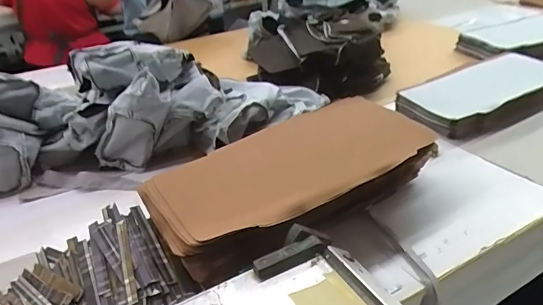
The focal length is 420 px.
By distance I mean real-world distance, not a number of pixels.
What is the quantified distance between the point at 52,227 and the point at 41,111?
258 mm

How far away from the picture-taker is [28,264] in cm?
62.5

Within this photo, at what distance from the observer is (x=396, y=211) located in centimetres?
70.8

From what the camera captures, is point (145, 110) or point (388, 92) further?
point (388, 92)

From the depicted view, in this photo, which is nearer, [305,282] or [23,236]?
[305,282]

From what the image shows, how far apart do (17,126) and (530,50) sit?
129.0 centimetres

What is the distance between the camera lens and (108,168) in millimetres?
835

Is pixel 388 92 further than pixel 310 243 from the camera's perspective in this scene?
Yes

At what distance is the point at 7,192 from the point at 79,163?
0.138m

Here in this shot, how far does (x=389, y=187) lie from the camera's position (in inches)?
26.50

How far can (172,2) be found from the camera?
1428 millimetres

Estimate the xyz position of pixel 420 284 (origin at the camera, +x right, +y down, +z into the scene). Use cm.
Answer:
(19.9, 17.7, 56.1)

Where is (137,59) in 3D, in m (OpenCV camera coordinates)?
(-0.274, -0.191, 0.848)

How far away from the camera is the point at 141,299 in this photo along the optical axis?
0.504m

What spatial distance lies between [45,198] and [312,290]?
589 mm

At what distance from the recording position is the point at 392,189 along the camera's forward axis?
2.311 ft

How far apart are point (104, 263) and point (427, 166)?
0.584 metres

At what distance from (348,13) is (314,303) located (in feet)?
3.146

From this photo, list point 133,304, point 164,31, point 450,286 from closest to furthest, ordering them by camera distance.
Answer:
point 133,304
point 450,286
point 164,31

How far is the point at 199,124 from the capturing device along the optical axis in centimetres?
84.5

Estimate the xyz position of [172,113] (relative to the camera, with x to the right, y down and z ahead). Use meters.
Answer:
(-0.194, -0.075, 0.812)

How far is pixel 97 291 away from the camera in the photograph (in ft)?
1.743

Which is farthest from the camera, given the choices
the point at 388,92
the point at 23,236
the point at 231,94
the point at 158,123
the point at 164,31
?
the point at 164,31
